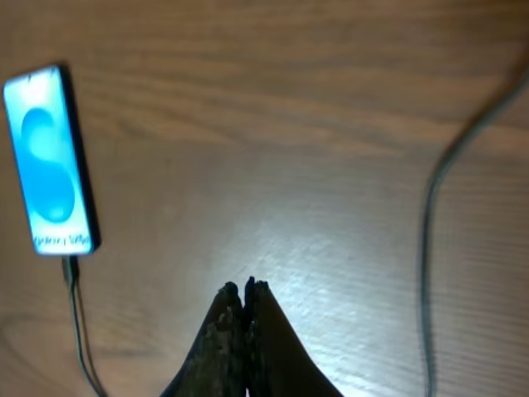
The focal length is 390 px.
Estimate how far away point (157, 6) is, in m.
0.273
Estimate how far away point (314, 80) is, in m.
0.239
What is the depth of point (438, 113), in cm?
21.6
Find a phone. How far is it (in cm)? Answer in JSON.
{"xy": [37, 93], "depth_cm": 31.8}
